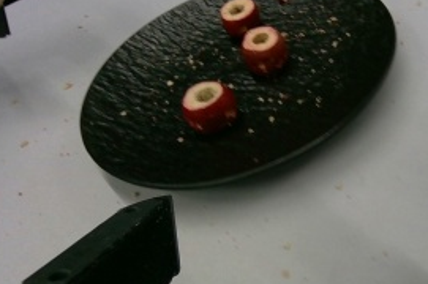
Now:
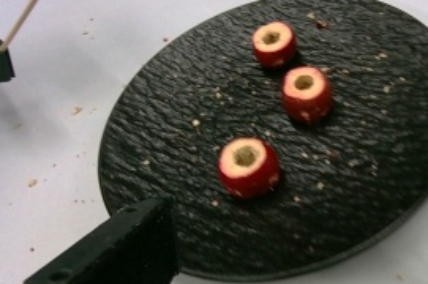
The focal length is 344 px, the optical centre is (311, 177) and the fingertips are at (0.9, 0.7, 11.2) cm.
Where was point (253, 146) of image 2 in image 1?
[212, 87]
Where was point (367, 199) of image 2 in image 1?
[309, 124]
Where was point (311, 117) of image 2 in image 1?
[268, 69]
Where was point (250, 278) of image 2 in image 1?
[201, 184]
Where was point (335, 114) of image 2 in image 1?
[290, 67]
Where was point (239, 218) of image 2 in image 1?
[199, 148]
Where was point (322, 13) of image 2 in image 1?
out of view
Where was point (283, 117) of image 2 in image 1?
[245, 73]
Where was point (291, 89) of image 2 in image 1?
[249, 44]
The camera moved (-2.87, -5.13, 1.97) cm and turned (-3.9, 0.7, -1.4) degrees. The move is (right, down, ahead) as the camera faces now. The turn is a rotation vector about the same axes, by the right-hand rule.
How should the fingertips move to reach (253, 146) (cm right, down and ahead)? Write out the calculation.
In image 1: (212, 87)
Lens distortion: small
Without the rotation = (212, 87) rotated by (3.9, -0.7, 1.4) degrees = (208, 59)
Parallax in y = 59 - 146 = -87 px
Pixels from centre = 59 - 177 = -118 px
Depth = (focal length × move down - pixels from centre × move ahead) / parallax = (344 × (-5.13) - (-118) × 1.97) / (-87) = (-1764.72 - (-232.46)) / (-87) = -1532.26 / (-87) = 17.6 cm
Right of the camera = (x - centre x) × depth / focal length = (253 - 311) × 17.6 / 344 = -3.0 cm
Down from the camera = (y - centre y) × depth / focal length = (146 - 177) × 17.6 / 344 = -1.6 cm
From the fingertips = (right, down, depth) - fingertips = (-3.0, -1.6, 17.6) - (0.9, 0.7, 11.2) = (-3.9, -2.3, 6.4) cm
Would closing now pinch that exact spot? no
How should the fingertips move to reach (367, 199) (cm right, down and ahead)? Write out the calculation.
In image 1: (309, 124)
Lens distortion: small
Without the rotation = (309, 124) rotated by (3.9, -0.7, 1.4) degrees = (306, 100)
Parallax in y = 100 - 199 = -99 px
Pixels from centre = 100 - 177 = -77 px
Depth = (focal length × move down - pixels from centre × move ahead) / parallax = (344 × (-5.13) - (-77) × 1.97) / (-99) = (-1764.72 - (-151.69)) / (-99) = -1613.03 / (-99) = 16.3 cm
Right of the camera = (x - centre x) × depth / focal length = (367 - 311) × 16.3 / 344 = 2.7 cm
Down from the camera = (y - centre y) × depth / focal length = (199 - 177) × 16.3 / 344 = 1.0 cm
From the fingertips = (right, down, depth) - fingertips = (2.7, 1.0, 16.3) - (0.9, 0.7, 11.2) = (1.8, 0.3, 5.1) cm
Would closing now pinch that exact spot? no
